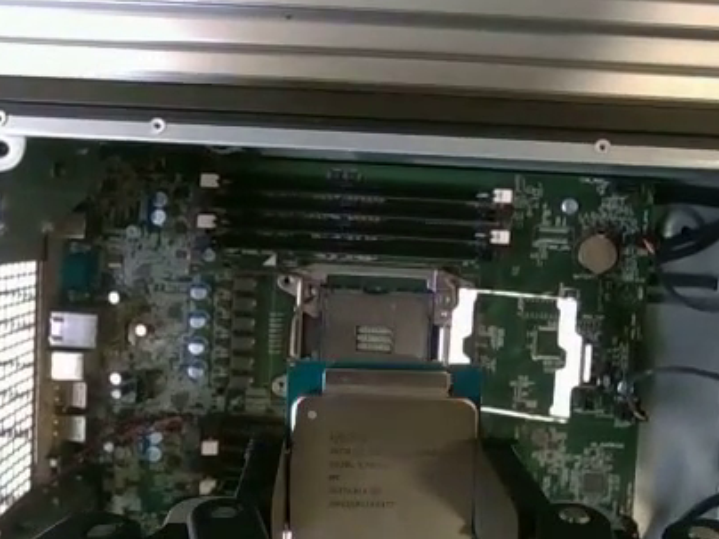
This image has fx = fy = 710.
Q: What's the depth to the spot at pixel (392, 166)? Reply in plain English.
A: Seen from the camera, the spot at pixel (392, 166) lies at a depth of 0.368 m.
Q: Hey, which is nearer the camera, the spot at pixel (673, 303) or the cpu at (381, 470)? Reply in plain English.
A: Of the spot at pixel (673, 303) and the cpu at (381, 470), the lower depth value goes to the cpu at (381, 470).
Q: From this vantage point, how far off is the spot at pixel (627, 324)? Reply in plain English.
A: In this image, the depth of the spot at pixel (627, 324) is roughly 0.381 m.
